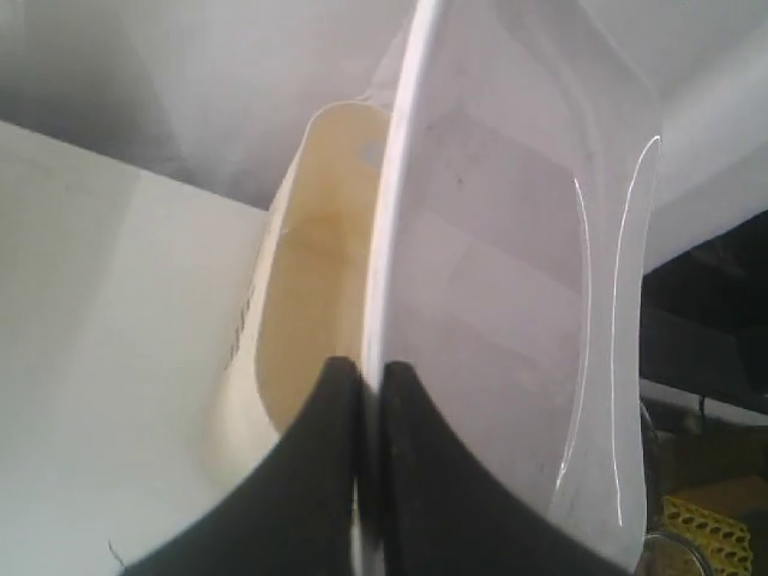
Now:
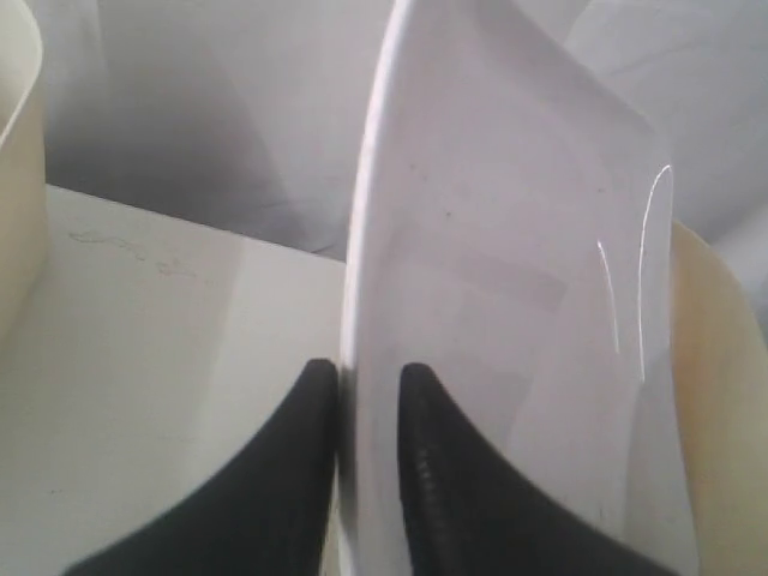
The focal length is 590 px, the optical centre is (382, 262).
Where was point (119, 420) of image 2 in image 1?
[36, 319]
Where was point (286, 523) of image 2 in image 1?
on the gripper
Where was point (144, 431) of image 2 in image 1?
[57, 328]
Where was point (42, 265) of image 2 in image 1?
out of view
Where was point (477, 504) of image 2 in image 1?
on the gripper
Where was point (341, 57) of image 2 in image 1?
[235, 54]
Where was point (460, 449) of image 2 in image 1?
on the gripper
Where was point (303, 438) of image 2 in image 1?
on the gripper
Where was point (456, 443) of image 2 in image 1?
on the gripper
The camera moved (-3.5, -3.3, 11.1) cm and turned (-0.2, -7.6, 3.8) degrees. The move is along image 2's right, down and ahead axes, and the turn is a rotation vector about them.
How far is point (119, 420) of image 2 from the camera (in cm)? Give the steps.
In image 1: (36, 319)
Lens distortion: small
Corrected for the turn = (36, 319) rotated by (0.2, 7.6, -3.8) degrees = (138, 332)
Disparity in y = 332 − 420 = -88 px
Pixels from centre = 332 − 262 = 70 px
Depth = (focal length × move down − pixels from centre × move ahead) ÷ disparity = (590 × (-3.3) − 70 × 11.1) ÷ (-88) = (-1947 − 777) ÷ (-88) = -2724 ÷ (-88) = 31.0 cm
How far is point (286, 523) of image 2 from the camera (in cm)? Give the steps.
In image 1: it moves with the camera, so can't triangulate
Estimated depth ≈ 6.9 cm
